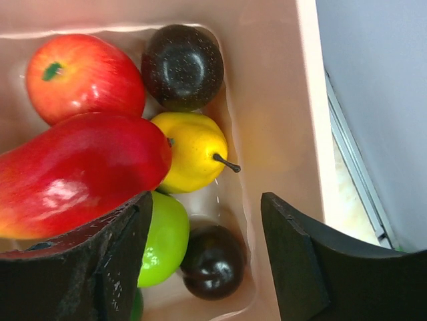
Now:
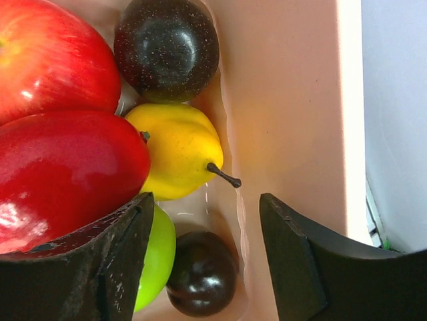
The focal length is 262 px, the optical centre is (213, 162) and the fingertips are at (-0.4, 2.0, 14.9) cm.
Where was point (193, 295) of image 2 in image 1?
[205, 276]
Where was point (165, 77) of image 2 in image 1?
[180, 89]
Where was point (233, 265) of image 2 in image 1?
[241, 255]
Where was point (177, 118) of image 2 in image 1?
[191, 121]
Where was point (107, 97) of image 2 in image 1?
[135, 105]
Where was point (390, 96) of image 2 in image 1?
[384, 104]
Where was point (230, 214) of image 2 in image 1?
[238, 210]
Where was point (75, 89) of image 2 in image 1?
[112, 98]
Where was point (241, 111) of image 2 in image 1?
[243, 117]
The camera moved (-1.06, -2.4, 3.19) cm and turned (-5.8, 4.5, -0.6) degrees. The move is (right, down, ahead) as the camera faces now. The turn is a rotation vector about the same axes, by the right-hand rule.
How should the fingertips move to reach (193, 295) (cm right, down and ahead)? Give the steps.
Same point in image 1: (205, 276)
Lens distortion: small
Without the rotation = (205, 276) rotated by (5.8, -4.5, 0.6) degrees = (184, 246)
Parallax in y = 246 - 295 = -49 px
Pixels from centre = 246 - 162 = 84 px
Depth = (focal length · move down - pixels from centre · move ahead) / parallax = (262 · (-2.4) - 84 · 3.19) / (-49) = (-628.8 - 267.96) / (-49) = -896.76 / (-49) = 18.3 cm
Right of the camera = (x - centre x) · depth / focal length = (193 - 213) · 18.3 / 262 = -1.4 cm
Down from the camera = (y - centre y) · depth / focal length = (295 - 162) · 18.3 / 262 = 9.3 cm
Offset = (right, down, depth) - fingertips = (-1.4, 9.3, 18.3) - (-0.4, 2.0, 14.9) = (-1.0, 7.3, 3.4) cm
Would the fingertips close on that exact spot? no
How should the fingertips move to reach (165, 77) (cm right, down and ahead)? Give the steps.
Same point in image 1: (180, 89)
Lens distortion: small
Without the rotation = (180, 89) rotated by (5.8, -4.5, 0.6) degrees = (158, 58)
Parallax in y = 58 - 77 = -19 px
Pixels from centre = 58 - 162 = -104 px
Depth = (focal length · move down - pixels from centre · move ahead) / parallax = (262 · (-2.4) - (-104) · 3.19) / (-19) = (-628.8 - (-331.76)) / (-19) = -297.04 / (-19) = 15.6 cm
Right of the camera = (x - centre x) · depth / focal length = (165 - 213) · 15.6 / 262 = -2.9 cm
Down from the camera = (y - centre y) · depth / focal length = (77 - 162) · 15.6 / 262 = -5.1 cm
Offset = (right, down, depth) - fingertips = (-2.9, -5.1, 15.6) - (-0.4, 2.0, 14.9) = (-2.5, -7.1, 0.7) cm
Would the fingertips close on that exact spot? no
